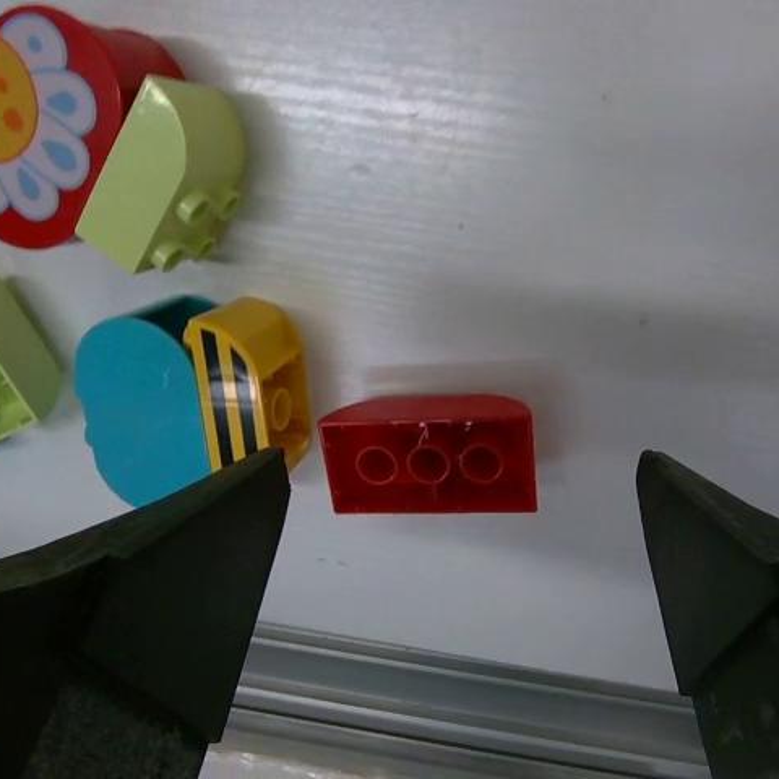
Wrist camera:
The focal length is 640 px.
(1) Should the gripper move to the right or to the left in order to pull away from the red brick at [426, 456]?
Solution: right
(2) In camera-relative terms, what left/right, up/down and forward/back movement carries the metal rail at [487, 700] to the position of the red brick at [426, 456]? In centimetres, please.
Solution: left 1.9, up 10.6, back 6.4
